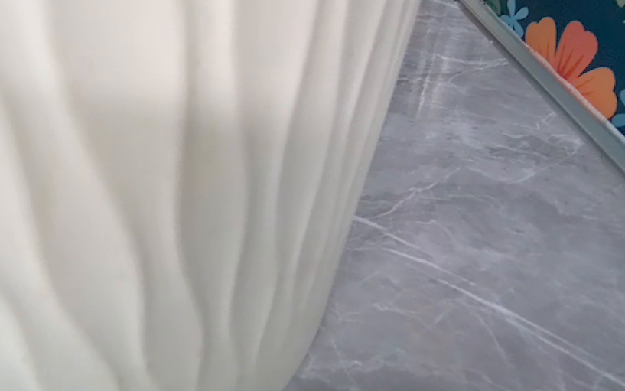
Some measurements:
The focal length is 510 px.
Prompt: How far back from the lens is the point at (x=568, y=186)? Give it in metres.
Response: That's 0.280 m.

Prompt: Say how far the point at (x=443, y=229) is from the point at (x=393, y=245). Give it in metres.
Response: About 0.025 m.

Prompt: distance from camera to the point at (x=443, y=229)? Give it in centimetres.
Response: Maybe 25.1 cm.

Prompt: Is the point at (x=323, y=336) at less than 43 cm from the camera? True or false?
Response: true

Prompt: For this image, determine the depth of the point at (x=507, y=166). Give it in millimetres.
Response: It's roughly 287 mm from the lens.

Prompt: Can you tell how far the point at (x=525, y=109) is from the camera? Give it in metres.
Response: Roughly 0.323 m.

